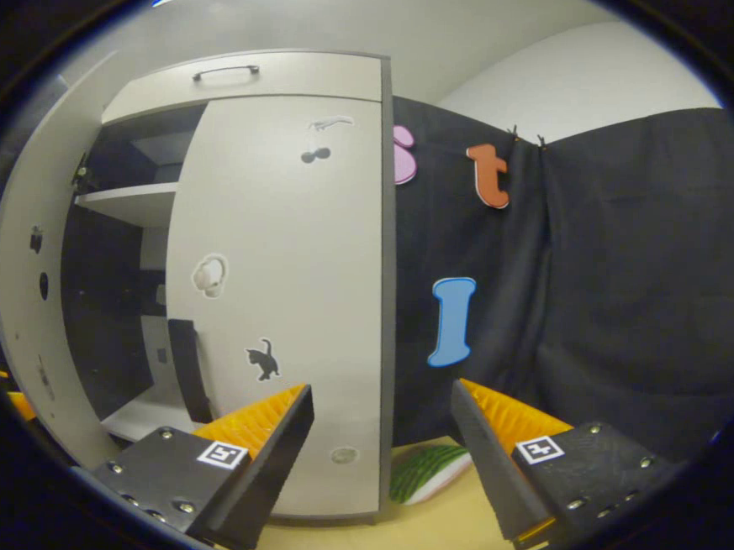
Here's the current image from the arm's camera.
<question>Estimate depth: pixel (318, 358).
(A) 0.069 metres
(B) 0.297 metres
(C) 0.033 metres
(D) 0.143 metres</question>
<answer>(B) 0.297 metres</answer>
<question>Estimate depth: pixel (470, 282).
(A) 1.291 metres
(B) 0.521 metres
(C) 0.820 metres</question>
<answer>(C) 0.820 metres</answer>
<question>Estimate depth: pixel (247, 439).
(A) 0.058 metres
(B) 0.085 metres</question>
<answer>(B) 0.085 metres</answer>
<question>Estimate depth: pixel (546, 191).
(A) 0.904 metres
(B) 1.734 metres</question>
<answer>(A) 0.904 metres</answer>
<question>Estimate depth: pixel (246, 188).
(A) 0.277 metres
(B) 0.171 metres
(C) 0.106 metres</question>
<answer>(A) 0.277 metres</answer>
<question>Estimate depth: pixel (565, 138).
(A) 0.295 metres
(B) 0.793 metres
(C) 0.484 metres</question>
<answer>(B) 0.793 metres</answer>
